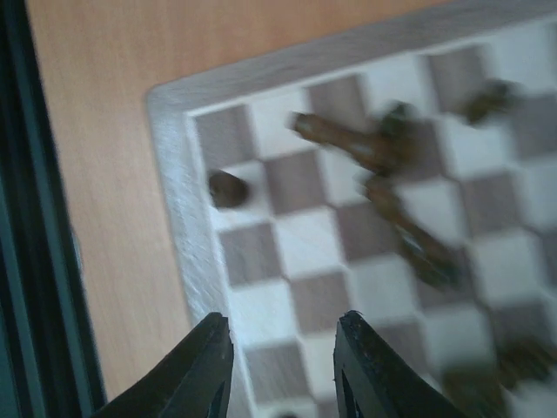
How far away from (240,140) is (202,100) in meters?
0.030

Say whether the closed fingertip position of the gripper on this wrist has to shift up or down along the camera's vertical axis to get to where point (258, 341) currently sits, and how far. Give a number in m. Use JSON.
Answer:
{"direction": "down", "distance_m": 0.034}

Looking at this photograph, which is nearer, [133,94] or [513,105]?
[513,105]

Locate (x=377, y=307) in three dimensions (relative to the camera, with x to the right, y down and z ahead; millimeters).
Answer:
(48, 49, 167)

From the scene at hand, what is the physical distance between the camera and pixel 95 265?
0.210 meters

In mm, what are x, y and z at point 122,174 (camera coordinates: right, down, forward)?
(-96, -21, 209)

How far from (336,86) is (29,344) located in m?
0.244

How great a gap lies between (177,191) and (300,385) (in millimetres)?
118

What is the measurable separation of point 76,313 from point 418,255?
0.733 ft

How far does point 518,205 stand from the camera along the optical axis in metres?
0.159

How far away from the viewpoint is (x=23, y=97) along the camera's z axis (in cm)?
22.8

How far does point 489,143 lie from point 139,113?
0.634 feet

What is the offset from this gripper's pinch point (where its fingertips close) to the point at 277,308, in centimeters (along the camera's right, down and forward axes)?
(-0.2, 1.7, 7.7)

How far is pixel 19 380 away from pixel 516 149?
316mm

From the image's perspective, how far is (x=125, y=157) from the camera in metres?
0.208

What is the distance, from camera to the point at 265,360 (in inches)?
6.83

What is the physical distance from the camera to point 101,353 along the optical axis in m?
0.209

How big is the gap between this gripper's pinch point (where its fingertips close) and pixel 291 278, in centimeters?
7.7

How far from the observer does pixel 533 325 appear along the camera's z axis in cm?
15.8

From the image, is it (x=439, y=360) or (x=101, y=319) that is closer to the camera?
(x=439, y=360)

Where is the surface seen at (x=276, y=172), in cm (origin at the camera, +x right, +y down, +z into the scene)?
(-0.1, -1.8, 17.3)

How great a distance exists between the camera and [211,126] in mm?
177

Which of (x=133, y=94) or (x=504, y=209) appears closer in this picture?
(x=504, y=209)

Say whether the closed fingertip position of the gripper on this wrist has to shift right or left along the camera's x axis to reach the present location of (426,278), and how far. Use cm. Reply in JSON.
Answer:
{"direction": "right", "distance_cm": 6.6}

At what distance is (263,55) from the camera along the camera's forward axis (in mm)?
174
